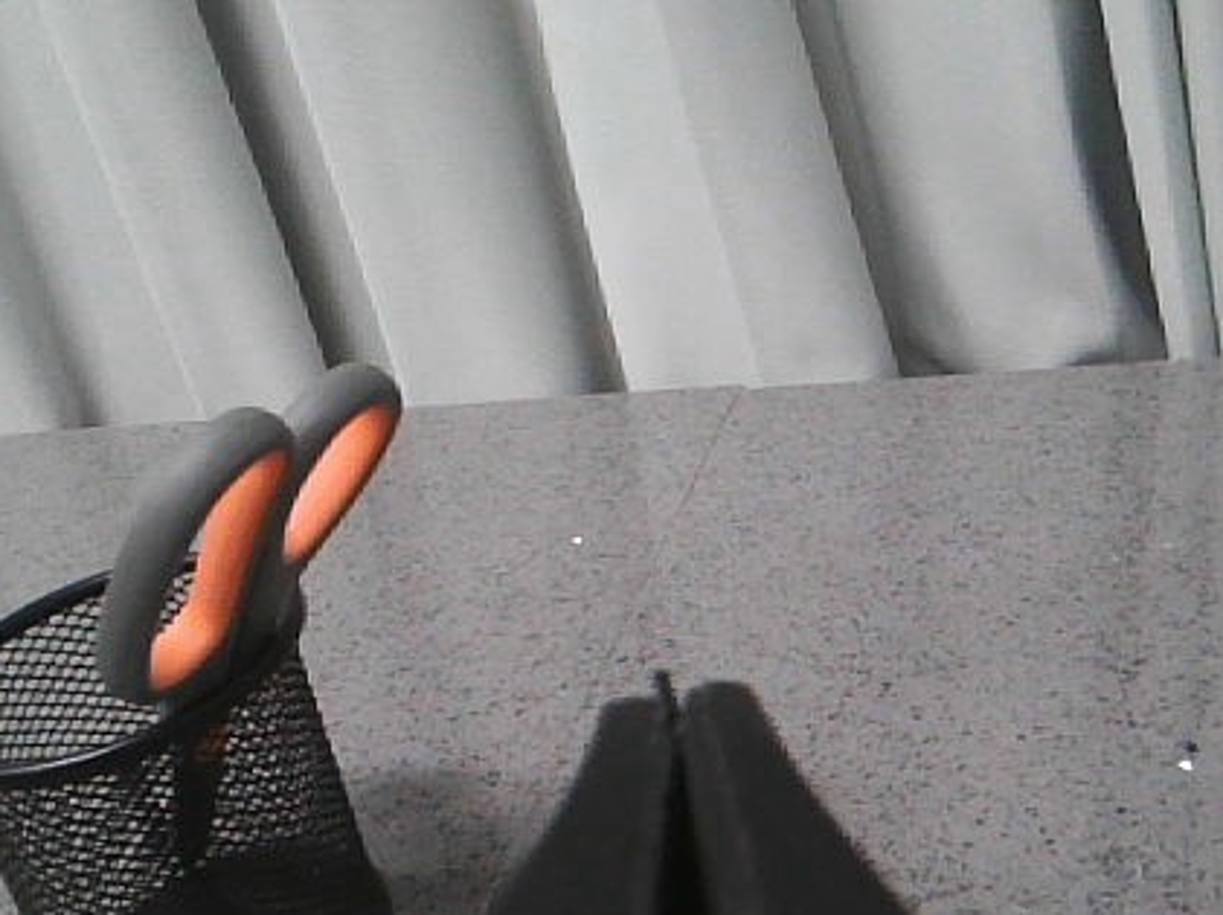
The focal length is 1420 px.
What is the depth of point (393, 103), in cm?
64.7
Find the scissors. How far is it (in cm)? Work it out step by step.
Location: (268, 483)
Endpoints: (134, 698), (311, 388)
Apparent size = sqrt((311 - 134)^2 + (698 - 388)^2) = 357 px
True size ≈ 6.8 cm
Depth = focal length * true size / apparent size = 1420 * 6.8 / 357 = 27.0 cm
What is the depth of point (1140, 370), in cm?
58.4
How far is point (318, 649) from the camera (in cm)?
50.8
